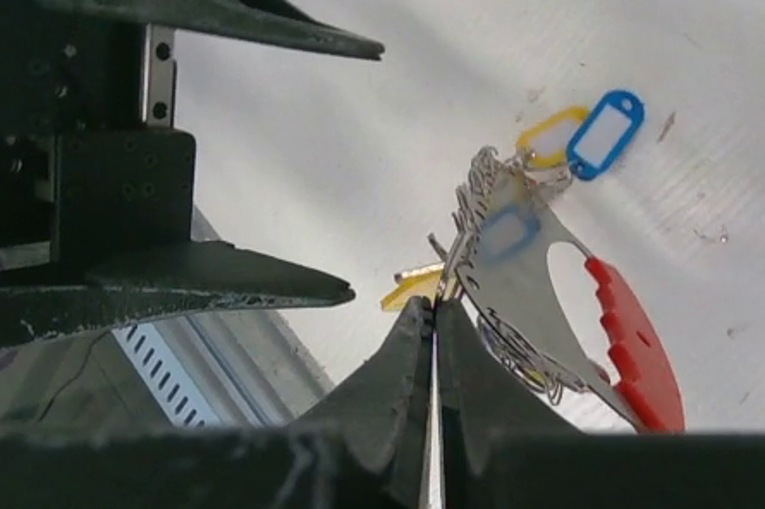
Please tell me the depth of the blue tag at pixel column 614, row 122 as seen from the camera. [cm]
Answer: Approximately 32 cm
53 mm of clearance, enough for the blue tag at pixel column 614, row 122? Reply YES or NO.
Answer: YES
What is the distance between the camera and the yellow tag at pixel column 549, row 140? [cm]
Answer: Approximately 34 cm
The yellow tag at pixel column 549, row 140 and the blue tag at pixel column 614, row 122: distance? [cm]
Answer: Approximately 3 cm
